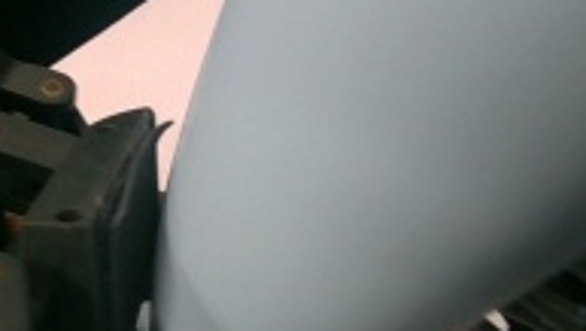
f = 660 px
**Is the surface at [235, 204] less than 7.5 inches away from where the picture was taken?**
yes

**Is the surface at [211, 232] less than 4 inches away from where the picture was taken?**
yes

**Is the surface at [171, 314] less than 5 inches away from where the picture was taken?**
yes

**Is the surface at [83, 198] less than 5.8 inches away from where the picture was taken?**
yes

**Is the surface at [31, 153] less than 3 inches away from where the picture was taken?**
no

**Is the surface at [323, 89] less than 3 inches away from where the picture was taken?**
yes

**quick q: the surface at [113, 153] under 2 inches from the cam?**
no

